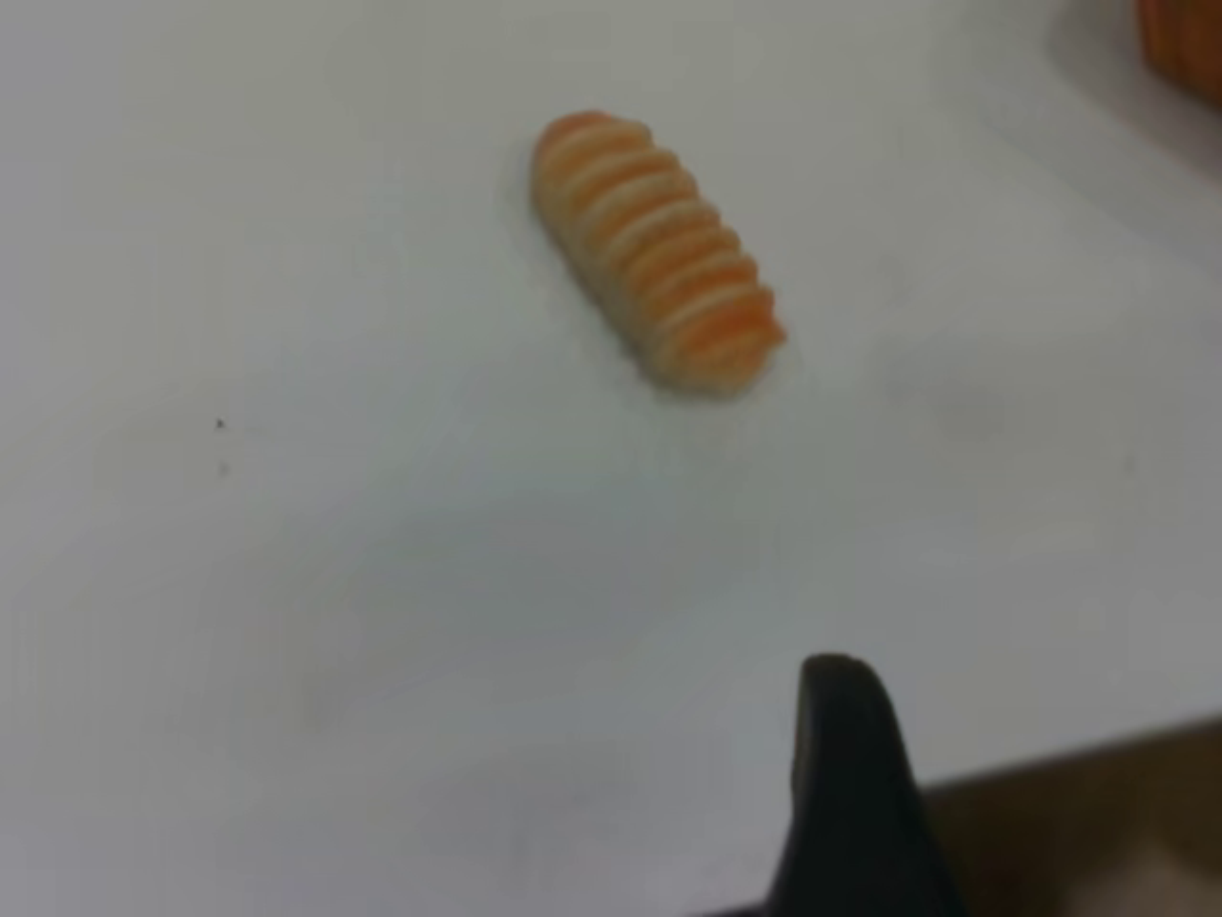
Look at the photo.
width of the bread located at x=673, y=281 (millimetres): 56
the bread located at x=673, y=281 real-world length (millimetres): 123
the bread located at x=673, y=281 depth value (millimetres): 421
